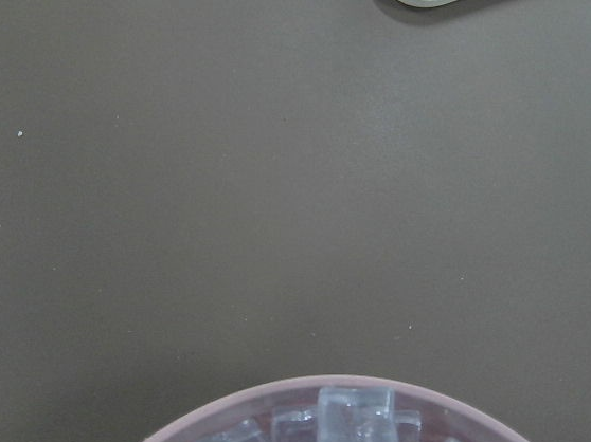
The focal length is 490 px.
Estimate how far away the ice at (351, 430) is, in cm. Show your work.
Actual size ≈ 2.6 cm
Endpoints: (318, 430), (396, 430)
Size in the image = 396 − 318 = 78 px
Distance = focal length × actual size / size in the image = 490 × 2.6 / 78 = 16.3 cm
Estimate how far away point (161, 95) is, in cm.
31.5
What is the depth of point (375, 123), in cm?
31.7
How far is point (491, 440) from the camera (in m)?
0.168
